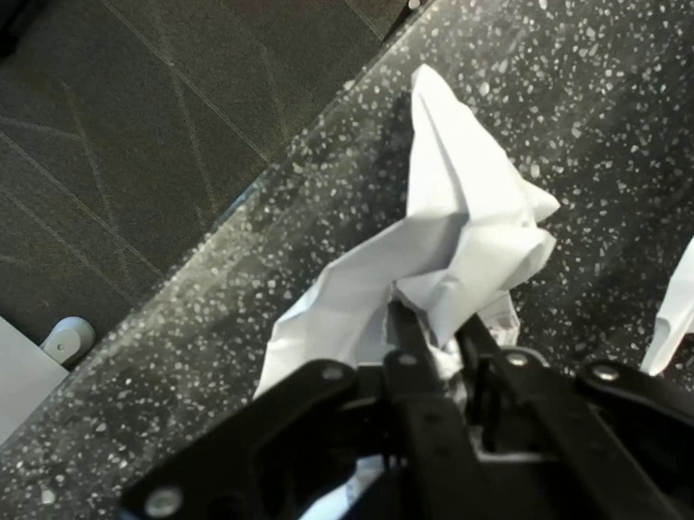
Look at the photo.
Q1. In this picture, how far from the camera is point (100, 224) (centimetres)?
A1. 101.5 centimetres

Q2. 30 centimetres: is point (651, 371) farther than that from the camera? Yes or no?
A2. no

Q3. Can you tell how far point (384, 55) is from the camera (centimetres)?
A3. 16.9 centimetres

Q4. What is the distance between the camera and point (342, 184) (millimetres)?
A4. 175 millimetres

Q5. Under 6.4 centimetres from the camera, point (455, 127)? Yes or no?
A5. no

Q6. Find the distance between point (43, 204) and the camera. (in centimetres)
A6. 100.5 centimetres

